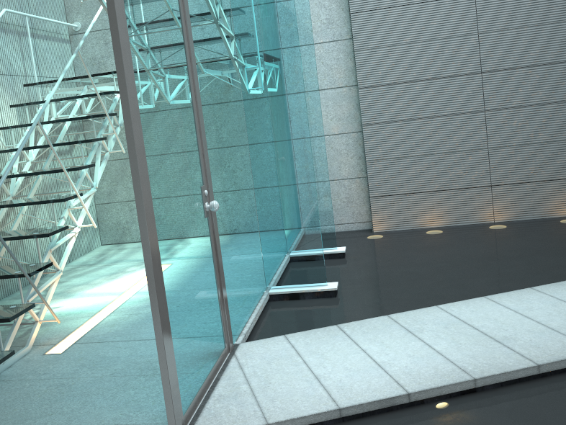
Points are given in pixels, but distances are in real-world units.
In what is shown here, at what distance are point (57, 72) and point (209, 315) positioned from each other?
145 inches

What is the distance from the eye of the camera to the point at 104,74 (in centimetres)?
469

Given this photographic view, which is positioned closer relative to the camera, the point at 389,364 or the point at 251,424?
the point at 251,424

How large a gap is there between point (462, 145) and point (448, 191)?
0.40 metres

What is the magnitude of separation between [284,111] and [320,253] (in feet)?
2.89

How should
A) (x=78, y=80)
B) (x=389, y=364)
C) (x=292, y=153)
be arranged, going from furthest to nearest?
(x=78, y=80) → (x=292, y=153) → (x=389, y=364)

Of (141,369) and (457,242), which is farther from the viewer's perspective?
(457,242)

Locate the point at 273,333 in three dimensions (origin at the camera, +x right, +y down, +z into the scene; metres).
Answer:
(-0.05, 0.63, 3.38)

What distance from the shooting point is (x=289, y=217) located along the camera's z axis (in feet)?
12.8

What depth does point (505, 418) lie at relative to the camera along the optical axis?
2.30m

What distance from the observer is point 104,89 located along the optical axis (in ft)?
17.3

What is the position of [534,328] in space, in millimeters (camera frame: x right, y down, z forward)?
(1110, 511, 2908)

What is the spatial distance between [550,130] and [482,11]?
1096 mm

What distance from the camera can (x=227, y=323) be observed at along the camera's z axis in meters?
3.01

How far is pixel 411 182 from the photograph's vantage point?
5446mm

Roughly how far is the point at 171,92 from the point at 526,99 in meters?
3.62

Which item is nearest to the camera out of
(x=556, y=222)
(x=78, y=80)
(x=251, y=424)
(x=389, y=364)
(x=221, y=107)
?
(x=251, y=424)

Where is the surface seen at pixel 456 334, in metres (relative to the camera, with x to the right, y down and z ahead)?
(0.78, 0.55, 2.94)

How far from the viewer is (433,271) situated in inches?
165

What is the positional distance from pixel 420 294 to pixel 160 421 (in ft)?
6.07

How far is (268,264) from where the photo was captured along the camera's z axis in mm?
3959

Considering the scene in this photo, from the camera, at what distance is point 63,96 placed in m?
5.64

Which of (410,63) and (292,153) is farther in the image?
(410,63)
